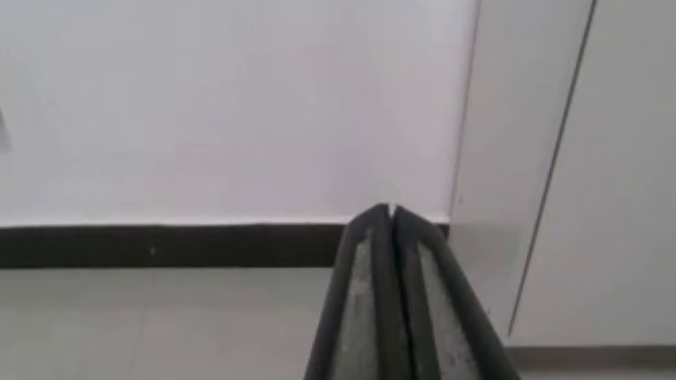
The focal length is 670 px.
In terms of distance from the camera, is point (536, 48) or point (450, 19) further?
point (450, 19)

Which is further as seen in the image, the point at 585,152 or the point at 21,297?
the point at 21,297

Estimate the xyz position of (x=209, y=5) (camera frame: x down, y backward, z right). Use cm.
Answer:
(-16.8, -62.4, -11.9)

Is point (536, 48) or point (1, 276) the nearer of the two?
point (536, 48)

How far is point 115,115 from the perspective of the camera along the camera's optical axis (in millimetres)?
677

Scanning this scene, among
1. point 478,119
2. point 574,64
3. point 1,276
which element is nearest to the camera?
point 574,64

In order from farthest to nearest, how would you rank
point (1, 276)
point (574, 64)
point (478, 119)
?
point (1, 276) > point (478, 119) > point (574, 64)

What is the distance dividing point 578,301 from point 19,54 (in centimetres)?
55.5

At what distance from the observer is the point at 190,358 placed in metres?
0.686

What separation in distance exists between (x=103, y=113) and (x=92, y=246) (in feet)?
0.539

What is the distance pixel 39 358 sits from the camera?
682mm

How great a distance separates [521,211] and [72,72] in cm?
44.4

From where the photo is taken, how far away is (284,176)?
723mm

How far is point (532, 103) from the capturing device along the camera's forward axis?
1.558 ft

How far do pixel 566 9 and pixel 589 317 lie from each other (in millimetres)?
261

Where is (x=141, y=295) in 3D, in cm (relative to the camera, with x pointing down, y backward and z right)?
(12.1, -74.7, -22.5)

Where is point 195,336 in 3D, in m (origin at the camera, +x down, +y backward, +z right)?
(0.160, -0.708, -0.157)

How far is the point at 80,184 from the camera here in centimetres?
71.7

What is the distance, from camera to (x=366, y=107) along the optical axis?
0.683m

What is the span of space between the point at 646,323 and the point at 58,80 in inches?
23.08

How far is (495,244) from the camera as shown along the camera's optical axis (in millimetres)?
563

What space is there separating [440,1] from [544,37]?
199 mm

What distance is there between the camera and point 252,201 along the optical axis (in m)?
0.737
